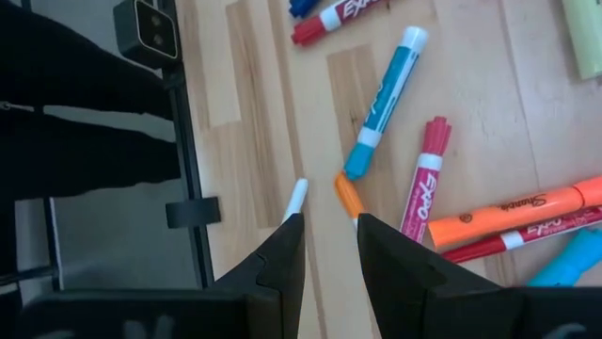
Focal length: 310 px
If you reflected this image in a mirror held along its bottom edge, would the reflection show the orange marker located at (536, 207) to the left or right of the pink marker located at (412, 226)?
Right.
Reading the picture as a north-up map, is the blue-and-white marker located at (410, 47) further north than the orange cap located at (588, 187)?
Yes.
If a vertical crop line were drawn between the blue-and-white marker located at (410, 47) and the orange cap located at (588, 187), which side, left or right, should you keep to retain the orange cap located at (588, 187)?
Right.
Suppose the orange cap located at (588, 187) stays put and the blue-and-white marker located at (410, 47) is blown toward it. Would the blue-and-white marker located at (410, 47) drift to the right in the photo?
Yes.
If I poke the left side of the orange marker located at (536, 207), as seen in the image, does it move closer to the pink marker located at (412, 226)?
No.
